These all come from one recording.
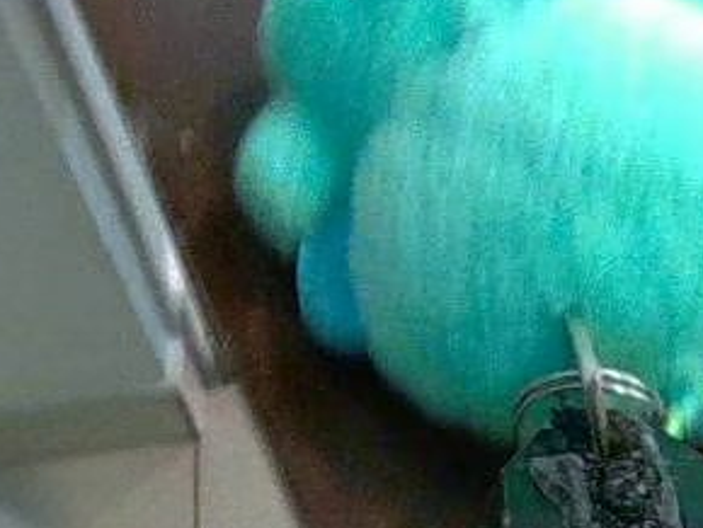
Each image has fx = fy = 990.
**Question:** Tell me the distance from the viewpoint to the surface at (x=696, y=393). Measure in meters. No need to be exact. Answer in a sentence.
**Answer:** The surface at (x=696, y=393) is at a depth of 0.13 m.

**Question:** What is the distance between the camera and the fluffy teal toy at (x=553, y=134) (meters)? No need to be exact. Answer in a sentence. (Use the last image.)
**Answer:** From where the picture was taken, the fluffy teal toy at (x=553, y=134) is about 0.12 m away.

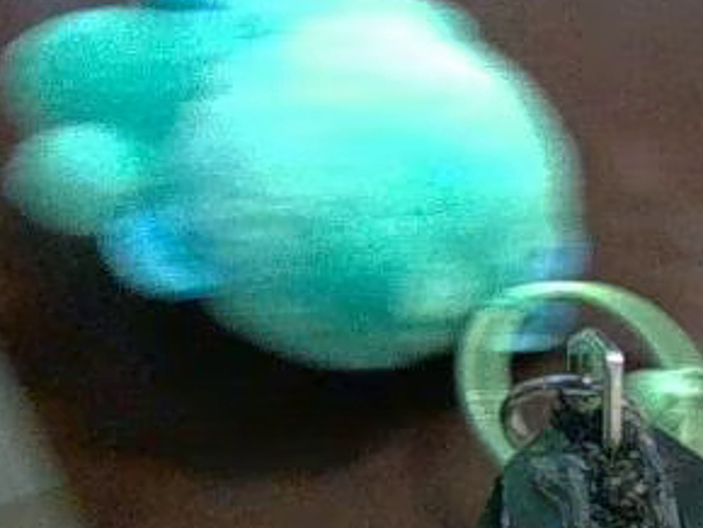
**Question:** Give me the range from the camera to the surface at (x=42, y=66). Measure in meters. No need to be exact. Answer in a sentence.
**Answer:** In this image, the depth of the surface at (x=42, y=66) is roughly 0.18 m.

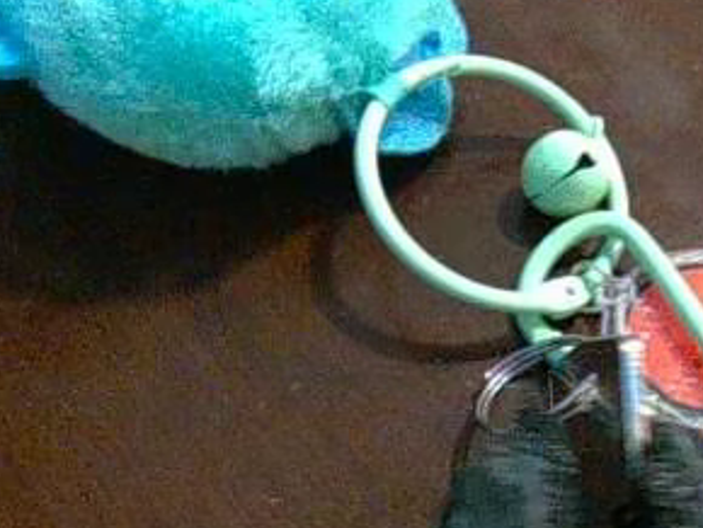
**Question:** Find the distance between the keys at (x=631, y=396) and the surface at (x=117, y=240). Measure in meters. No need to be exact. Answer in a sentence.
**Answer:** The segment joining the keys at (x=631, y=396) and the surface at (x=117, y=240) has a length of 0.09 m.

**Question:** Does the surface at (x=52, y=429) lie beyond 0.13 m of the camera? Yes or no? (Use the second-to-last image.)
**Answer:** Yes

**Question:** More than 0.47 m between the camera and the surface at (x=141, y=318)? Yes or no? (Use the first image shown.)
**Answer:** Yes

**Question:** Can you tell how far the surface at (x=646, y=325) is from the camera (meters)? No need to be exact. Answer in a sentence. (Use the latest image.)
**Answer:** From the lens, the surface at (x=646, y=325) is about 0.14 m away.

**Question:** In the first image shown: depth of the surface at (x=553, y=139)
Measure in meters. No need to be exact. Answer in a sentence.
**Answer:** In camera coordinates, the surface at (x=553, y=139) has a depth of 0.12 m.

